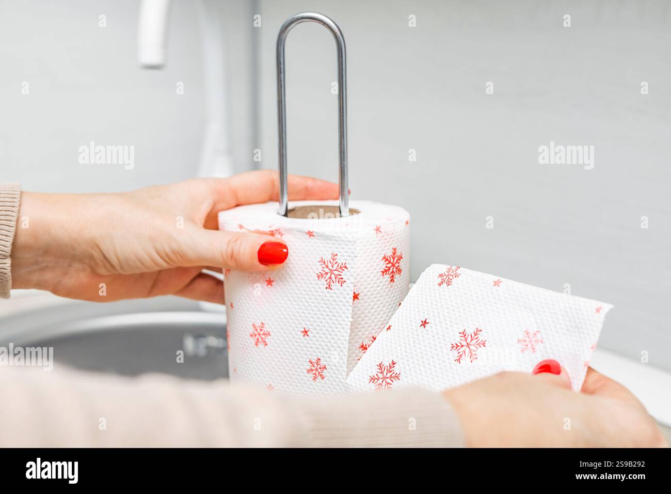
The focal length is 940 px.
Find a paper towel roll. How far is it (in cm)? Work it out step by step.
Pixel: (315, 294)
Edge pixels: (245, 381), (385, 205)
Size in the image = √((385 - 245)² + (381 - 205)²) = 225 px
True size ≈ 13.7 cm
Depth = focal length · true size / size in the image = 940 · 13.7 / 225 = 57.2 cm
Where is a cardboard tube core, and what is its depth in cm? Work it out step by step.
Pixel: (317, 212)
Edge pixels: (287, 213), (360, 211)
Size in the image = √((360 - 287)² + (213 - 211)²) = 73 px
True size ≈ 4.8 cm
Depth = focal length · true size / size in the image = 940 · 4.8 / 73 = 61.8 cm
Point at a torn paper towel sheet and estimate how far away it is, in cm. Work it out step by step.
Pixel: (478, 333)
Edge pixels: (368, 349), (605, 314)
Size in the image = √((605 - 368)² + (349 - 314)²) = 240 px
True size ≈ 13.4 cm
Depth = focal length · true size / size in the image = 940 · 13.4 / 240 = 52.5 cm
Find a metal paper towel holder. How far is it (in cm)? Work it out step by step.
Pixel: (341, 109)
Edge pixels: (310, 12), (322, 207)
Size in the image = √((322 - 310)² + (207 - 12)²) = 195 px
True size ≈ 12.0 cm
Depth = focal length · true size / size in the image = 940 · 12.0 / 195 = 57.8 cm
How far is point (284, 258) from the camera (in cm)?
56.7
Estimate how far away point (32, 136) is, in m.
0.86
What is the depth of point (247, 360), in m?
0.60
